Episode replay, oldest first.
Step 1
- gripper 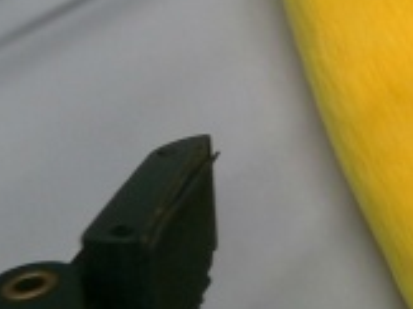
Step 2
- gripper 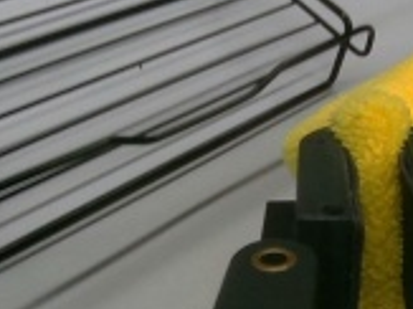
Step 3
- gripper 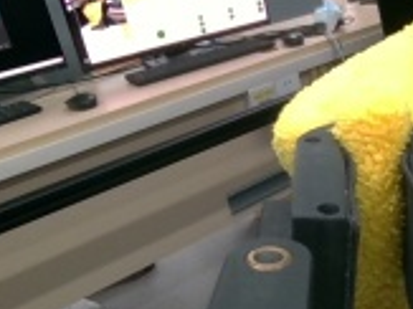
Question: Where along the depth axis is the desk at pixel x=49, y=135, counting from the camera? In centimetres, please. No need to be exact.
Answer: 129

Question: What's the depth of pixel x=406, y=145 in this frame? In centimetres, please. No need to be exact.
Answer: 10

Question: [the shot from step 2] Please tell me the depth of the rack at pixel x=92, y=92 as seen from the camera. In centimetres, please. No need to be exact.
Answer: 28

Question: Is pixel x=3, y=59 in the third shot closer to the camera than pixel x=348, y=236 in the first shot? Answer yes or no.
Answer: No.

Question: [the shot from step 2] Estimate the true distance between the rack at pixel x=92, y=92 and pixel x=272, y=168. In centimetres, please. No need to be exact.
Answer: 10

